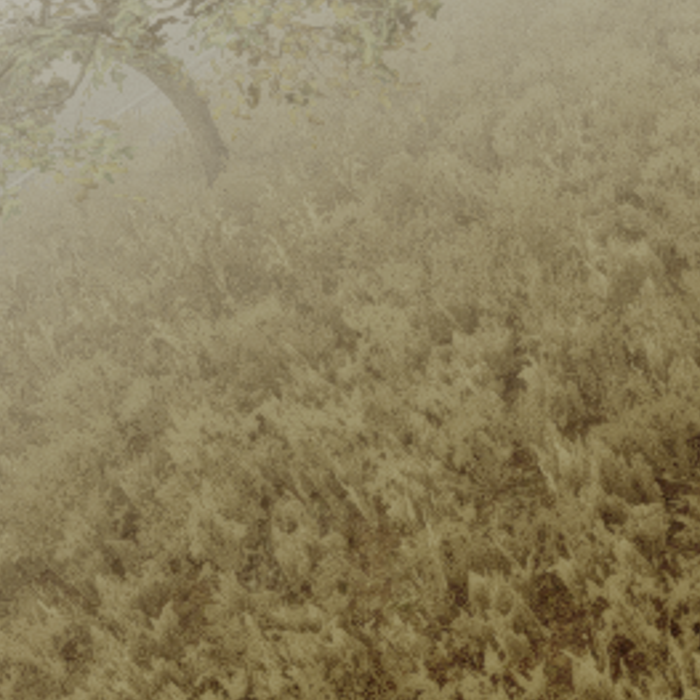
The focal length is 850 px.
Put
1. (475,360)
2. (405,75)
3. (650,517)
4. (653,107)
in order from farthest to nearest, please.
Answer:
(405,75)
(653,107)
(475,360)
(650,517)

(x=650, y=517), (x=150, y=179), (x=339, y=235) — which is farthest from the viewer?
(x=150, y=179)

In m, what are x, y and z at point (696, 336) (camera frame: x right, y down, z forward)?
(1.87, -0.11, 4.70)

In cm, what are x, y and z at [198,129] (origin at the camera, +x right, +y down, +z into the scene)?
(-185, -274, 1004)

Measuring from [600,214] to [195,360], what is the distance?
128 inches

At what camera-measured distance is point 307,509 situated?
210 inches

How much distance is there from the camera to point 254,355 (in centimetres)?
685

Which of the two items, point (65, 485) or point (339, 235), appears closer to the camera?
point (65, 485)

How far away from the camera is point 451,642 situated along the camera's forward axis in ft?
13.9

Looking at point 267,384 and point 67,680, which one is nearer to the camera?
point 67,680

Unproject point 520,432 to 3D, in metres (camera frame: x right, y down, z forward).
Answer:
(0.93, 0.41, 4.84)

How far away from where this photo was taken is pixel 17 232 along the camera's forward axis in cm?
1114

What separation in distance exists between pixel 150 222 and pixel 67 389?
349 cm

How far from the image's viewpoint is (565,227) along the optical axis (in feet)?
20.4

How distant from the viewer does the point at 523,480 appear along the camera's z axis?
4.85 metres

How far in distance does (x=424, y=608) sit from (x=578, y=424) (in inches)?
53.6

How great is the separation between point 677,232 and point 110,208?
268 inches

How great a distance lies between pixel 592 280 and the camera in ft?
16.9

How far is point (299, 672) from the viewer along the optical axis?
399cm

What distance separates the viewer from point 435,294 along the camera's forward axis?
19.4 feet

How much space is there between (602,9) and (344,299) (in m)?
5.30

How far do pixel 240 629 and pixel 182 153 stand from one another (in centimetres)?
778

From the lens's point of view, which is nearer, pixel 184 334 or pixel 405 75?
pixel 184 334
